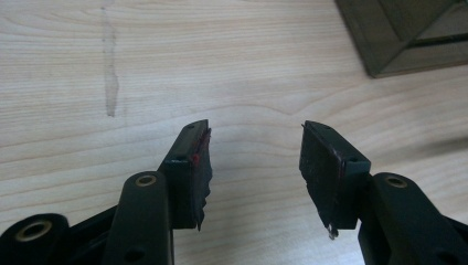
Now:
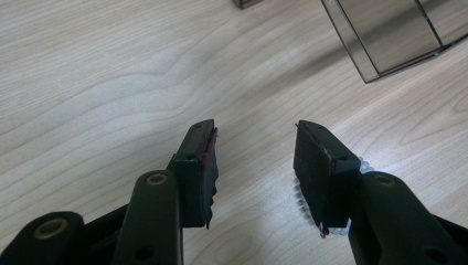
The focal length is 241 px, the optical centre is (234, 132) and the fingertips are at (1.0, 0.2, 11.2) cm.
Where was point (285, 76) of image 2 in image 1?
[404, 150]
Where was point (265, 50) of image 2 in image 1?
[388, 120]
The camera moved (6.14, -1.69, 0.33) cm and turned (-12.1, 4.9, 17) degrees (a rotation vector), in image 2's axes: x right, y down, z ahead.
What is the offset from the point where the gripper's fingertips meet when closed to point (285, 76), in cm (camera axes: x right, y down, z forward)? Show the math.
In image 1: (404, 150)
Lens distortion: small
With the camera's turn undone = (404, 150) rotated by (12.1, -4.9, -17) degrees = (370, 54)
Shift in x = 370 - 285 = 85 px
Pixels from centre = 370 - 234 = 136 px
Depth = (focal length · move right - pixels from centre · move ahead) / shift = (241 · 6.14 - 136 · 0.33) / 85 = (1479.74 - 44.88) / 85 = 1434.86 / 85 = 16.9 cm
Right of the camera = (x - centre x) · depth / focal length = (285 - 234) · 16.9 / 241 = 3.6 cm
Down from the camera = (y - centre y) · depth / focal length = (76 - 132) · 16.9 / 241 = -3.9 cm
Offset = (right, down, depth) - fingertips = (3.6, -3.9, 16.9) - (1.0, 0.2, 11.2) = (2.6, -4.1, 5.7) cm
If I closed now, would that point be between the fingertips? no
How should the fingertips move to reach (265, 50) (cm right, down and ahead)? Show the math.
In image 1: (388, 120)
Lens distortion: small
With the camera's turn undone = (388, 120) rotated by (12.1, -4.9, -17) degrees = (350, 28)
Shift in x = 350 - 265 = 85 px
Pixels from centre = 350 - 234 = 116 px
Depth = (focal length · move right - pixels from centre · move ahead) / shift = (241 · 6.14 - 116 · 0.33) / 85 = (1479.74 - 38.28) / 85 = 1441.46 / 85 = 17.0 cm
Right of the camera = (x - centre x) · depth / focal length = (265 - 234) · 17.0 / 241 = 2.2 cm
Down from the camera = (y - centre y) · depth / focal length = (50 - 132) · 17.0 / 241 = -5.8 cm
Offset = (right, down, depth) - fingertips = (2.2, -5.8, 17.0) - (1.0, 0.2, 11.2) = (1.2, -6.0, 5.8) cm
If I closed now, would that point be between the fingertips? no
